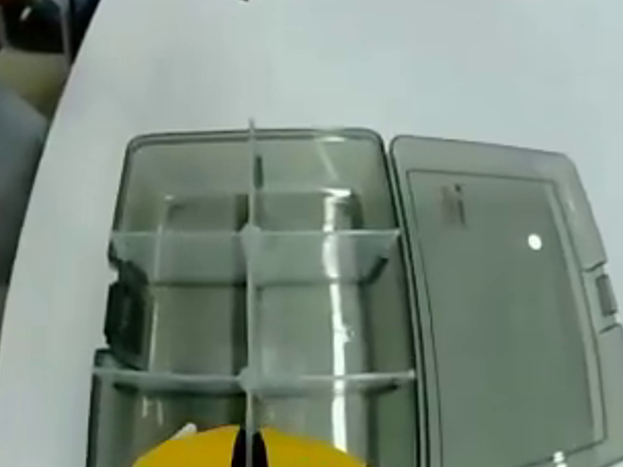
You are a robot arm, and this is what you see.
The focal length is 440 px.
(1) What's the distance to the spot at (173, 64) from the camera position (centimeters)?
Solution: 26.7 cm
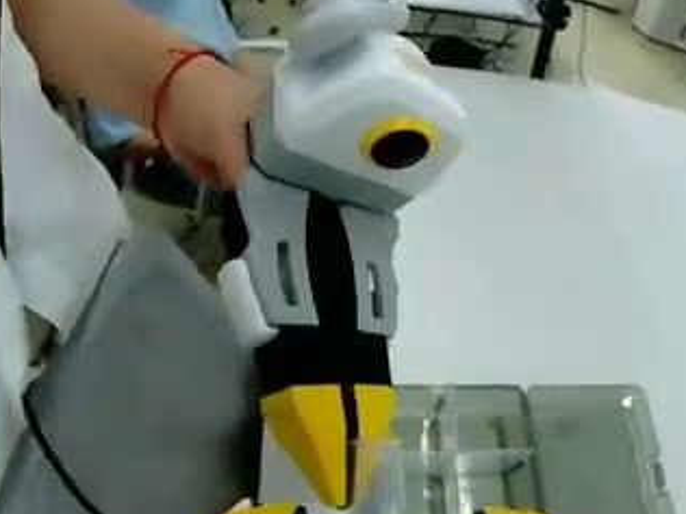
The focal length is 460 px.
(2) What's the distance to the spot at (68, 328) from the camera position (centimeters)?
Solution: 21.1 cm
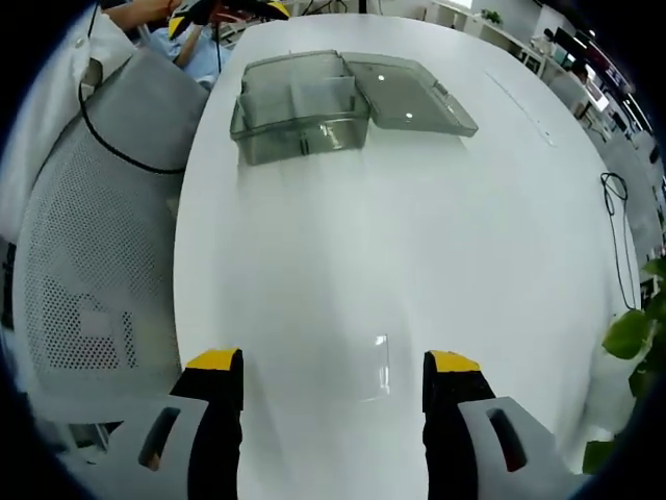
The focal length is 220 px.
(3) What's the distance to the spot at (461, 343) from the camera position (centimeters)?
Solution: 13.5 cm
